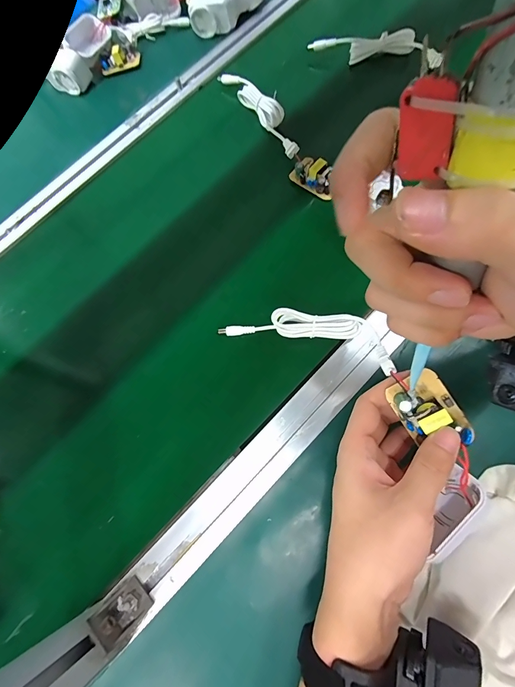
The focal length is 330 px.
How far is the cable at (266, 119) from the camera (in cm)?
42.9
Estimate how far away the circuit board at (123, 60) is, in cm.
51.4
